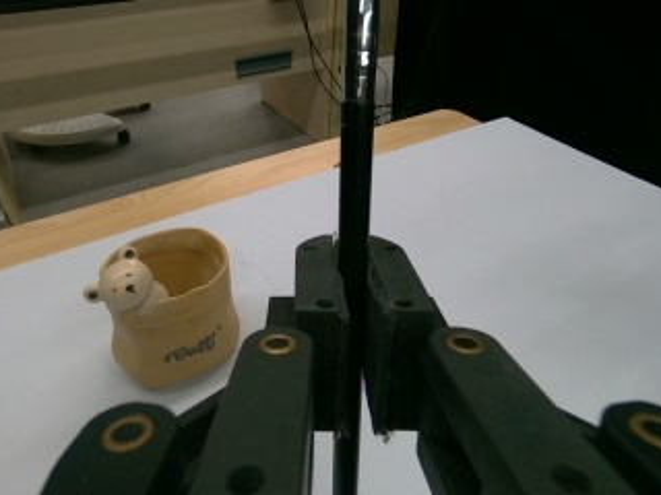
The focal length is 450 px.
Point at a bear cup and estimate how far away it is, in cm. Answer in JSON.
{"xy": [172, 304], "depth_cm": 25.1}
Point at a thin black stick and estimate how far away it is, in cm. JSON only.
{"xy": [356, 186], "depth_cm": 9.0}
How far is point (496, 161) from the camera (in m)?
0.527
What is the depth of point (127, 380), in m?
0.298
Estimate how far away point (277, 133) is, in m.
1.947
